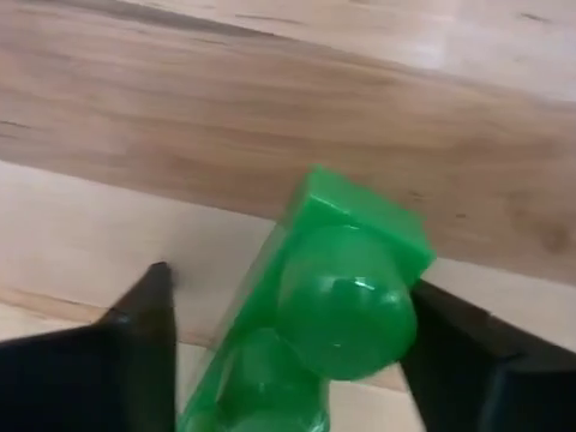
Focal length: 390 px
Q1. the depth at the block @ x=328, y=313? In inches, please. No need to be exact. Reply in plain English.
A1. Relative to the camera, the block @ x=328, y=313 sits at a depth of 3 inches.

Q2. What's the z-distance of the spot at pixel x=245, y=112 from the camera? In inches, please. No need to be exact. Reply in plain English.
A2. The z-distance from the camera to the spot at pixel x=245, y=112 is 3 inches.

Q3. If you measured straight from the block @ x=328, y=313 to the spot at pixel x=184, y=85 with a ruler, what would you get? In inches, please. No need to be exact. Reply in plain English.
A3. distance from the block @ x=328, y=313 to the spot at pixel x=184, y=85 is roughly 2 inches

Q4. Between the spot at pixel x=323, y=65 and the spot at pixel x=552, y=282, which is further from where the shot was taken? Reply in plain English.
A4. Between the spot at pixel x=552, y=282 and the spot at pixel x=323, y=65, the one lying at greater depth is the spot at pixel x=552, y=282.

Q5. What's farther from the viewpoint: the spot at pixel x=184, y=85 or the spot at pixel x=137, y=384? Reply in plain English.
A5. Ranking the spot at pixel x=184, y=85 and the spot at pixel x=137, y=384 by depth, the farther comes out as the spot at pixel x=184, y=85.

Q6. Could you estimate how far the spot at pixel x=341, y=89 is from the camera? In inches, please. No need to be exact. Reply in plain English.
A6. From where the picture was taken, the spot at pixel x=341, y=89 is about 3 inches away.

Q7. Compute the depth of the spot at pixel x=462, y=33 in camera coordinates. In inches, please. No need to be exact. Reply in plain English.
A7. The spot at pixel x=462, y=33 appears at a camera distance of 3 inches.

